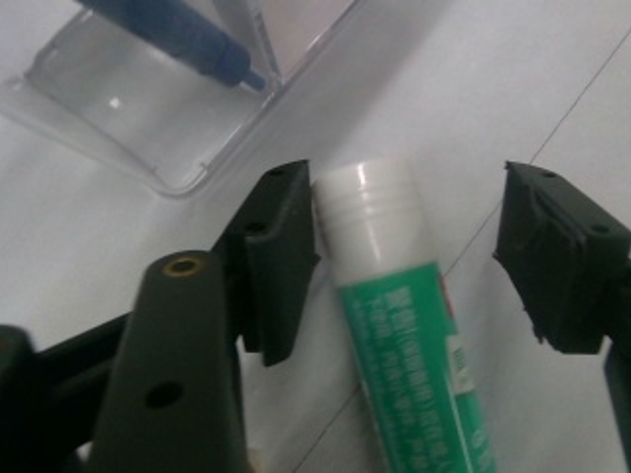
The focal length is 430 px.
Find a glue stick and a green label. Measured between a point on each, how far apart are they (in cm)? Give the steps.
Glue stick: at (417, 383), depth ≈ 9.0 cm
Green label: at (403, 330), depth ≈ 9.1 cm
Offset across the image ≈ 1.1 cm
Depth offset = 9.1 - 9.0 = 0.1 cm
Distance = √(offset across the image² + depth offset²) = √(1.1² + 0.1²) = 1.1 cm
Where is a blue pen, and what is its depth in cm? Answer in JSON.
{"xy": [158, 20], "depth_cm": 8.4}
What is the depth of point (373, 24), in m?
0.126
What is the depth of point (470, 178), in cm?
12.2
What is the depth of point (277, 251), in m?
0.075
